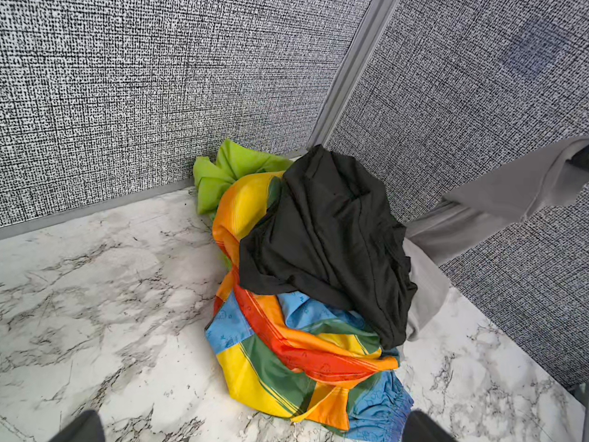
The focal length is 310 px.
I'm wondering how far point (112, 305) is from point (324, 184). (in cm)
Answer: 30.0 centimetres
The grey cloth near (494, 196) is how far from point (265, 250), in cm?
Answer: 27.5 centimetres
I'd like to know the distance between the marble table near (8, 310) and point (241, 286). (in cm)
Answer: 26.5 centimetres
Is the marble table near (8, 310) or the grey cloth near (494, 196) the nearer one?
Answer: The marble table
